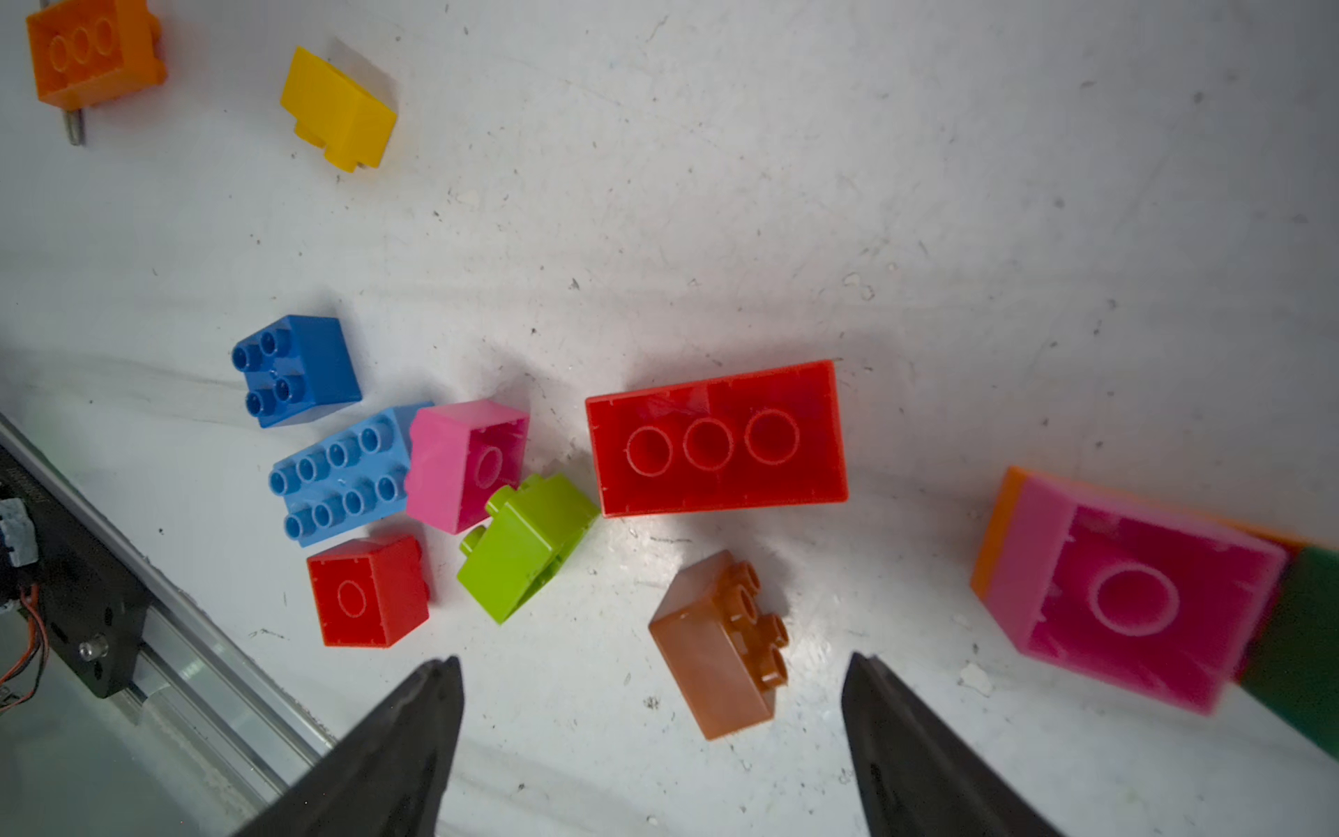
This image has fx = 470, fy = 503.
The Euclidean distance from the yellow lego brick at 346,123 to the red plastic lego brick at 727,443 measures 0.15 m.
The segment joining the brown lego brick at 722,643 and the lime green lego brick at 518,553 has a length of 0.06 m.
A ruler laid along the red plastic lego brick at 727,443 would read about 0.06 m.
Of the yellow lego brick at 346,123 and the red plastic lego brick at 727,443, the camera is farther from the yellow lego brick.
